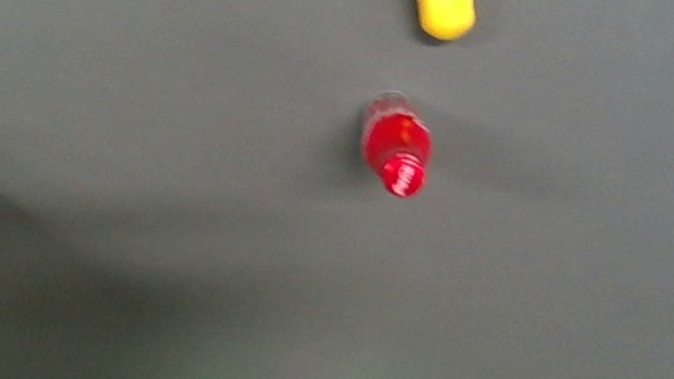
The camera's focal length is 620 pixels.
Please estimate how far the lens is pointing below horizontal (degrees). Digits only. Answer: 72
